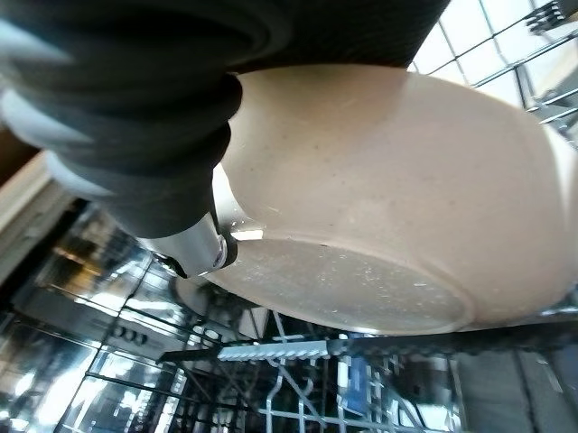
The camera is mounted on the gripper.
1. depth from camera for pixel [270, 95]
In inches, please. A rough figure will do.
It's roughly 3 in from the lens.
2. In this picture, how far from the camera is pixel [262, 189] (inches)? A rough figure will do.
That's 4 in.
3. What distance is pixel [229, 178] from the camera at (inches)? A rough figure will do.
About 4 in.
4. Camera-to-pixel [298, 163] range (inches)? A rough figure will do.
Somewhere near 3 in.
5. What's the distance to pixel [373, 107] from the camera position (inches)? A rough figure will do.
It's 3 in away.
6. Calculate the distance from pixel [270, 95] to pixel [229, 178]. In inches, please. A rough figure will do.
Somewhere around 1 in.
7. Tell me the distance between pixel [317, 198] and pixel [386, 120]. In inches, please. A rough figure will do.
About 1 in, straight-line.
